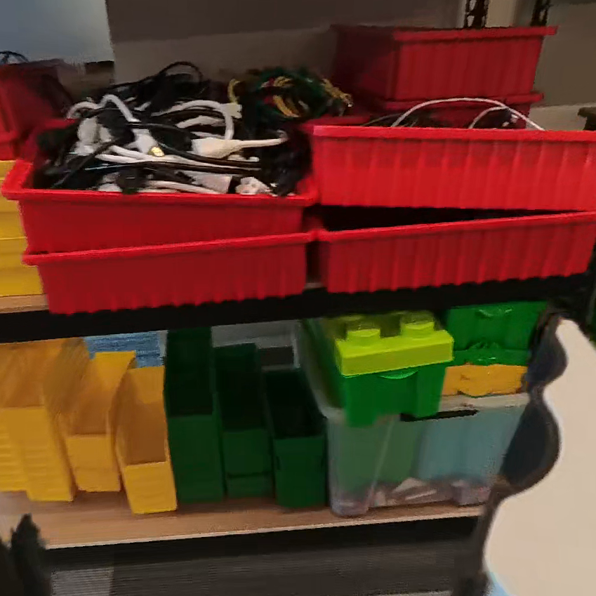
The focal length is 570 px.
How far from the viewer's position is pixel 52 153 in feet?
2.863

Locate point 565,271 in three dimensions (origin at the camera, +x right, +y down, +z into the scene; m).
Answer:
(0.386, -0.032, 0.895)

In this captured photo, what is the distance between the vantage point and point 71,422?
118.9 centimetres

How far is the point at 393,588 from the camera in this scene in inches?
45.00

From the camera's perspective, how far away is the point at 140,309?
33.88 inches

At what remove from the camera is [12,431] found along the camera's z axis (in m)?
1.088

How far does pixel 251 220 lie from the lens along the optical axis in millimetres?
790

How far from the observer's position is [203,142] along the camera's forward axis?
0.773m

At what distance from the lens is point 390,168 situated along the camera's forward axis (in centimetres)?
78.8

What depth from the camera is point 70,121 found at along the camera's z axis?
89.2 cm

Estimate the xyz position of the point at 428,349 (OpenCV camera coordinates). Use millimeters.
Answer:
(196, 85, 906)

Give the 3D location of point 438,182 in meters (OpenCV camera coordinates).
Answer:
(0.181, -0.149, 0.803)
